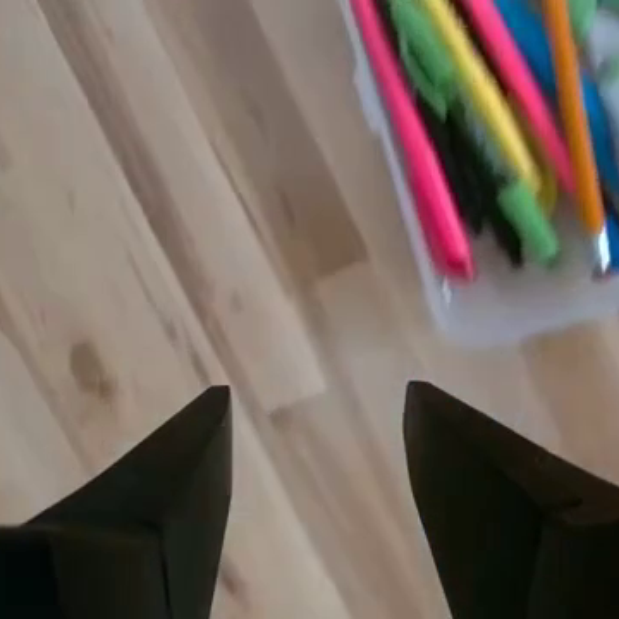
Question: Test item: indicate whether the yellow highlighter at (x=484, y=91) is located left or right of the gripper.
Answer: right

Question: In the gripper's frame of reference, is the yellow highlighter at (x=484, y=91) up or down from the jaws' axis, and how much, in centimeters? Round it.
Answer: up by 6 cm

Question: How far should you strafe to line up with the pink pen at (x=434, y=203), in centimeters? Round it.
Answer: right by 6 cm

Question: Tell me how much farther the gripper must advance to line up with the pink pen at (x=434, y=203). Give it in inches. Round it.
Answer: about 6 in

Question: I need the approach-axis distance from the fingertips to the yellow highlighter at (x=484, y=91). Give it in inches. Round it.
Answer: about 6 in

